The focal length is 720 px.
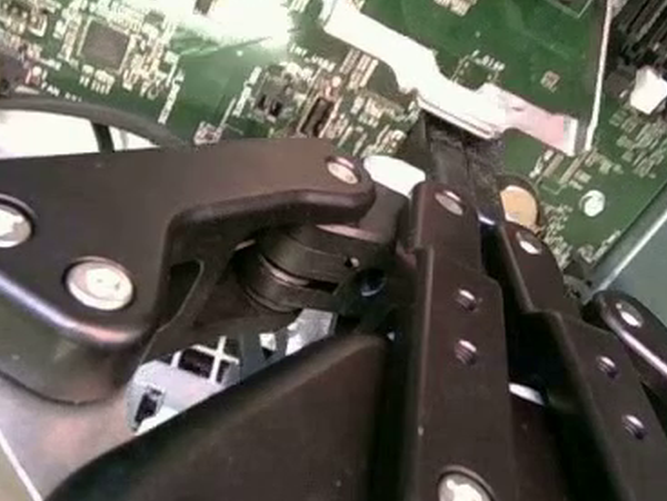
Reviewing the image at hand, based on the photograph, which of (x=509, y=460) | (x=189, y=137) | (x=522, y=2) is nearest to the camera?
(x=509, y=460)

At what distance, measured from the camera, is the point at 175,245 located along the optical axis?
8.7cm

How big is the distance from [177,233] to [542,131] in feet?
0.434

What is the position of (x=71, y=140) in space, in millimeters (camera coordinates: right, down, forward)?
(-81, -34, 227)

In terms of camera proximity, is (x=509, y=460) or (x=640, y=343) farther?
(x=640, y=343)

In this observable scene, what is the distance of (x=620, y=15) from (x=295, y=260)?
0.405 feet

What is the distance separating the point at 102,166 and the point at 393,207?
5.4cm

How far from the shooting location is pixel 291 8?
186 mm

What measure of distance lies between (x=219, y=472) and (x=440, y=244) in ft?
0.182

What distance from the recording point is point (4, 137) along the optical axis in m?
0.228

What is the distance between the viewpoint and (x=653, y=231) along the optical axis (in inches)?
8.40

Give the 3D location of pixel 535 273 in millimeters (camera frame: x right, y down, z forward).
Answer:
(34, 4, 119)

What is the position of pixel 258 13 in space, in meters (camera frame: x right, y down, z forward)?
(-0.019, -0.062, 0.188)

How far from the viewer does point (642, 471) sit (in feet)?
0.253

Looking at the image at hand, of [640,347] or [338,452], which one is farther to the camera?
[640,347]

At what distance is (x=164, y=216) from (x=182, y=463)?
0.032m

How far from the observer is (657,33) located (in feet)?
0.591

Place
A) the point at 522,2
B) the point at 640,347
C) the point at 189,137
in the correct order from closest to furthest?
1. the point at 640,347
2. the point at 522,2
3. the point at 189,137

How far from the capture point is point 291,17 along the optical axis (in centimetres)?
18.8

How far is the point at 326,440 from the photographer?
73 millimetres

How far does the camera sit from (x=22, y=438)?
0.223ft

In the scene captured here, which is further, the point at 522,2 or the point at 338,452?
the point at 522,2

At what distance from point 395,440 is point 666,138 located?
6.66 inches
